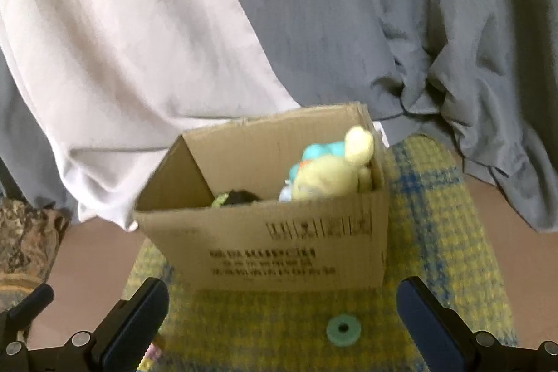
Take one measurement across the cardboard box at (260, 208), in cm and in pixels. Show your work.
Real size ≈ 19.9 cm
Opposite edges: (252, 118), (269, 291)
Size in the image = √((269 − 252)² + (291 − 118)²) = 174 px
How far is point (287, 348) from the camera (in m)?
0.264
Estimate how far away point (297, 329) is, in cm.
27.6
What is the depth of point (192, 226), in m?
0.235
